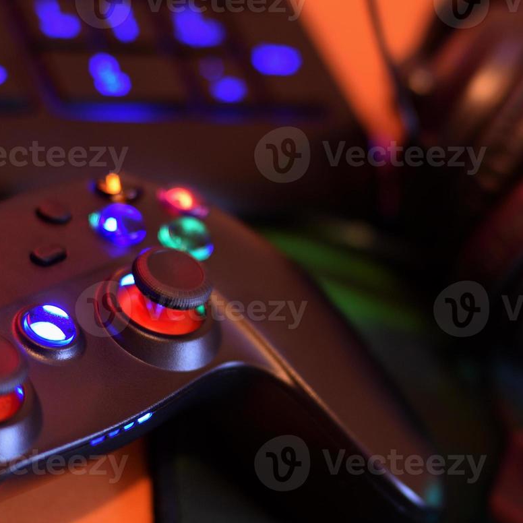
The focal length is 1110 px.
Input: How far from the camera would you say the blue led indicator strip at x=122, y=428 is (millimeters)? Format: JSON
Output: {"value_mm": 238}
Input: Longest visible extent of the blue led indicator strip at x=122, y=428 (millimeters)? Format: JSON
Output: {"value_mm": 15}
